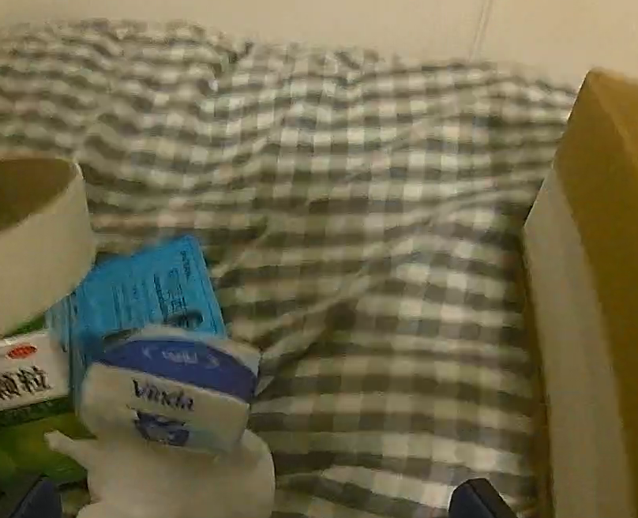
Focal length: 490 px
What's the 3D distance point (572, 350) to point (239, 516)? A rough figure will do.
~13 cm
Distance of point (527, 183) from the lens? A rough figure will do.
About 24 cm.
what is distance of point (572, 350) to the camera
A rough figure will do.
The depth is 15 cm.
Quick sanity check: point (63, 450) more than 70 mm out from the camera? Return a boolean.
True
